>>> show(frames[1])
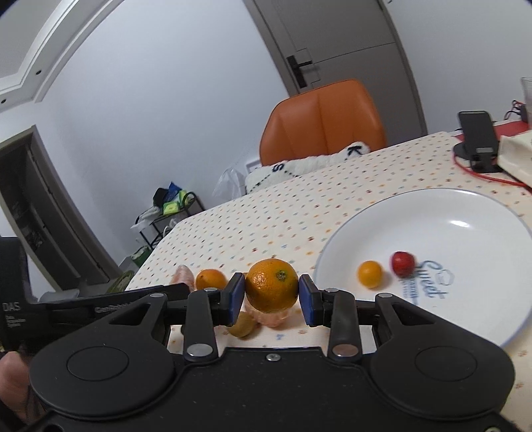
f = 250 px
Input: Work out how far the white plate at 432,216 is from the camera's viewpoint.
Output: About 23.1cm.
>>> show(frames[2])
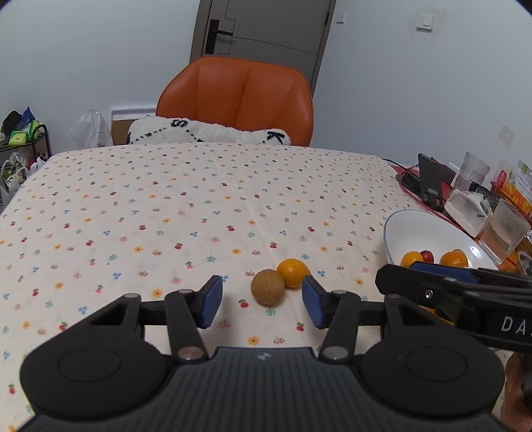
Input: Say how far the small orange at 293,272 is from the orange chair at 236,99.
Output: About 67.7cm.
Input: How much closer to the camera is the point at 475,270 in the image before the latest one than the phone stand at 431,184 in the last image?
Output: 24.0cm.
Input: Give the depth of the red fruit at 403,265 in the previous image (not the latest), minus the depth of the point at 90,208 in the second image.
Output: -3.1cm.
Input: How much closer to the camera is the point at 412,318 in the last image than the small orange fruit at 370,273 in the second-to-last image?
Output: 12.6cm.
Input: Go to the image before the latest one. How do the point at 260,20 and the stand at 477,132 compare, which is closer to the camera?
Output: The stand at 477,132.
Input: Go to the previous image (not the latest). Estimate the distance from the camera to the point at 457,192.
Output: About 21.3cm.
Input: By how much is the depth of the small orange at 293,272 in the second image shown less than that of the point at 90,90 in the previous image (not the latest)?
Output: 139.6cm.
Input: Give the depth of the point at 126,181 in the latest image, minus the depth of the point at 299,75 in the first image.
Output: -117.2cm.
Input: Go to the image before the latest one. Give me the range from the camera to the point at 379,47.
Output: About 125.7cm.
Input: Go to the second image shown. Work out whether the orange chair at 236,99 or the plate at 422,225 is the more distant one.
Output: The orange chair.
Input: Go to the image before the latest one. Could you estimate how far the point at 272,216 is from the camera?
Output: About 44.0cm.
